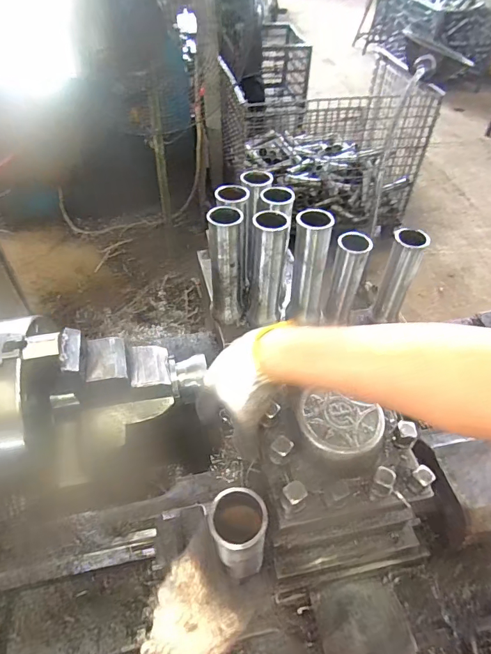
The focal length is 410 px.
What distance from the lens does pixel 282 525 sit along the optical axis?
377mm

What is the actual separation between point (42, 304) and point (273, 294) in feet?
5.222

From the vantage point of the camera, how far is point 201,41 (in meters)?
1.840

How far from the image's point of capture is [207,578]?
1.265ft

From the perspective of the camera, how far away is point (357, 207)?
2.130m

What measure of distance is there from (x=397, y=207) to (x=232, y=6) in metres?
1.407

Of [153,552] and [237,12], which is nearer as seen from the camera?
[153,552]

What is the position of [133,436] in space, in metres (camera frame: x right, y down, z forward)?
(-0.170, 0.167, 0.628)

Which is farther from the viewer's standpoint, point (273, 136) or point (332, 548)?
point (273, 136)

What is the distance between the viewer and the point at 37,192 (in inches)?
86.86

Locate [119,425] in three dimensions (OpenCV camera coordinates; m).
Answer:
(-0.147, 0.115, 0.482)

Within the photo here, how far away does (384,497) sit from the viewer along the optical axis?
378 millimetres

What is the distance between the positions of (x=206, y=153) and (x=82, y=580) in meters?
1.977

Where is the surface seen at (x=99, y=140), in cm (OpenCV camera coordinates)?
(-77.9, -99.4, 220.1)

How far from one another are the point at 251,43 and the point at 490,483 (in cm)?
263.8

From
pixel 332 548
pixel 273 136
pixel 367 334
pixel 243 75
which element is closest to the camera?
pixel 367 334

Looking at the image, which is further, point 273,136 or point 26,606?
point 273,136

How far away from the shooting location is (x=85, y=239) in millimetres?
2328

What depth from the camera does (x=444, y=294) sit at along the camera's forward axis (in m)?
2.094

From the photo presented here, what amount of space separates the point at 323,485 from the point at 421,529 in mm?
237

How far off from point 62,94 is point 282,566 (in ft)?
7.759

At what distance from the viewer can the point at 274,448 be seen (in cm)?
37.3

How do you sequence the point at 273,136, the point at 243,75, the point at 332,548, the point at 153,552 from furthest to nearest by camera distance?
the point at 243,75 → the point at 273,136 → the point at 153,552 → the point at 332,548
